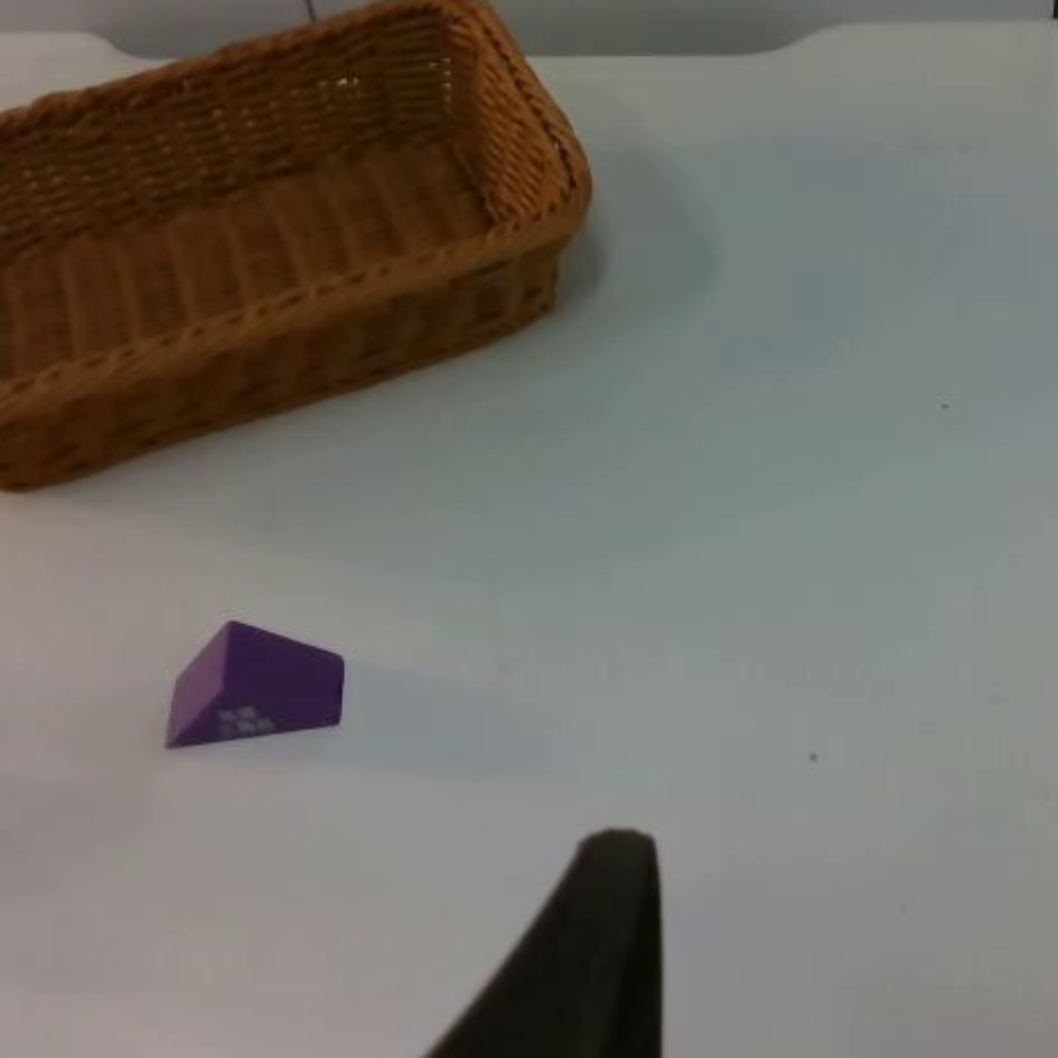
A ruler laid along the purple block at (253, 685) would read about 54 mm.
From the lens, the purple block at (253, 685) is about 438 mm away.
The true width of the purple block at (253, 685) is 36 mm.
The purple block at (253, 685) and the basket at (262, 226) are 272 mm apart.
